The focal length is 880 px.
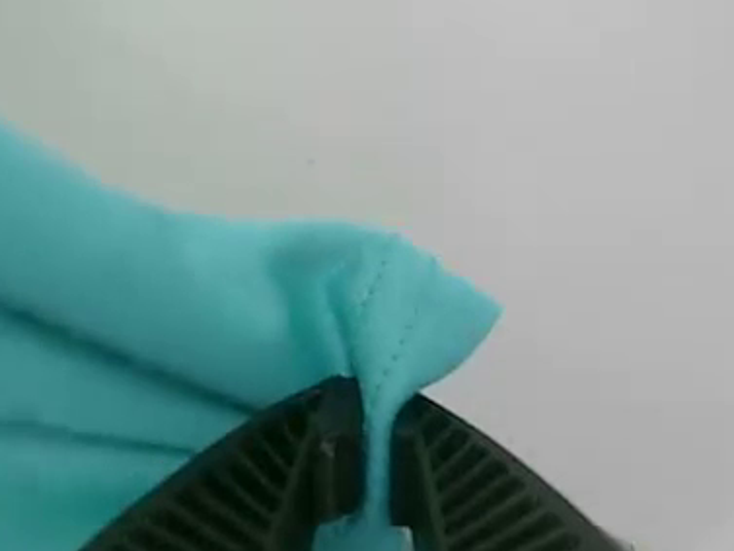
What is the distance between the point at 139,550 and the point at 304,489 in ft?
0.077

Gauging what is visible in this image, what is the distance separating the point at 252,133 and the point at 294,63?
0.162ft

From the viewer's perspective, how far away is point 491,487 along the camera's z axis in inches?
4.08

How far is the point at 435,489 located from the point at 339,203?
389 millimetres

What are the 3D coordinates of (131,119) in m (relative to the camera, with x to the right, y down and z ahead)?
(-0.123, -0.082, 0.469)

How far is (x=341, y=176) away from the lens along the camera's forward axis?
47.6 centimetres

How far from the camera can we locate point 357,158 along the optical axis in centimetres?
46.4

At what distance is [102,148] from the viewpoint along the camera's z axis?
0.485 m

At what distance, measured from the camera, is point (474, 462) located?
109mm

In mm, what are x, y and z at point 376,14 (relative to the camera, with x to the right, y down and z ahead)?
(5, -123, 411)

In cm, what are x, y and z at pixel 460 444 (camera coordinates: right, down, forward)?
(1.2, 2.2, 11.3)

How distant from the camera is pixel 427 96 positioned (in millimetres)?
427

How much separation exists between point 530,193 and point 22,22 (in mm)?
261

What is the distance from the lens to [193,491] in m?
0.103

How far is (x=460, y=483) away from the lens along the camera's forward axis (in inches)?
4.12

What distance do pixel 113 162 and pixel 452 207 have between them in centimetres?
18.9

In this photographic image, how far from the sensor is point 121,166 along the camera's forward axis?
491 mm
